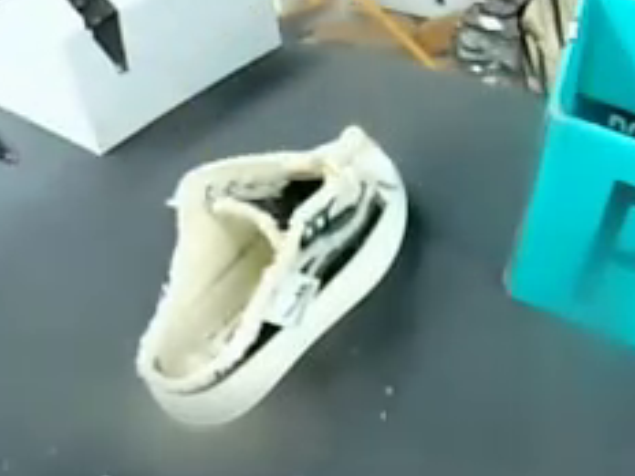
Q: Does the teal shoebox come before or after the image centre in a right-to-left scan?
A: before
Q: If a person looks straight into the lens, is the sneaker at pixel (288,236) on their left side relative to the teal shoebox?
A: no
